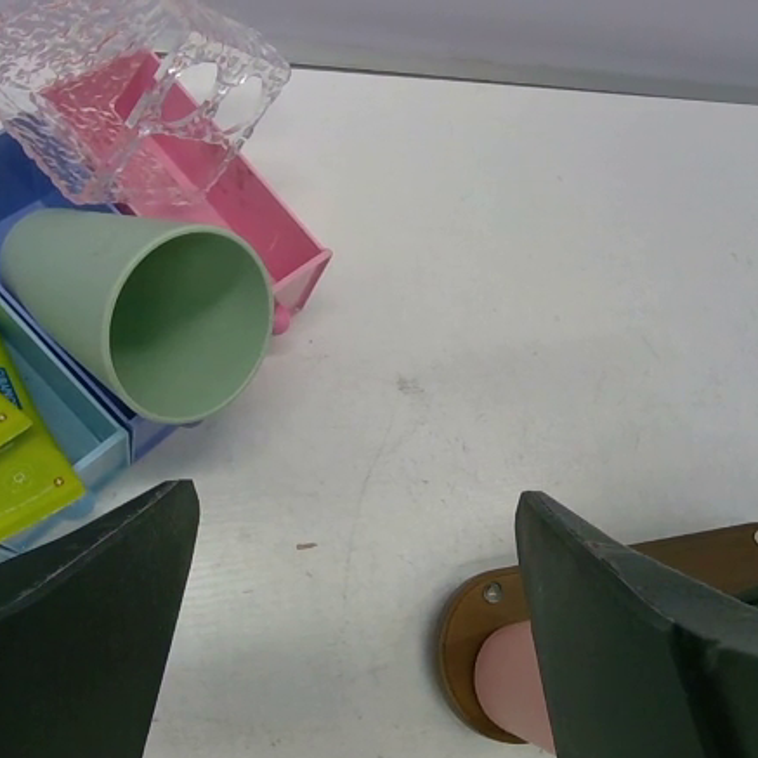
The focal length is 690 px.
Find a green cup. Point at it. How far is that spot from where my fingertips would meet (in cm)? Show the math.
Where the fingertips would meet: at (353, 502), depth ~ 14.9 cm
Green cup: at (162, 304), depth ~ 34.2 cm
Ahead = object depth - fingertip depth = 34.2 - 14.9 = 19.3 cm
Right of the fingertips ~ -10.3 cm
Down from the fingertips ~ -7.7 cm
Straight-line distance = sqrt(ahead**2 + right**2 + down**2) = sqrt(19.3**2 + (-10.3)**2 + (-7.7)**2) = 23.2 cm
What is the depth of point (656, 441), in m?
0.520
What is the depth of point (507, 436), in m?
0.479
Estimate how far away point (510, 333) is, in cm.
50.5
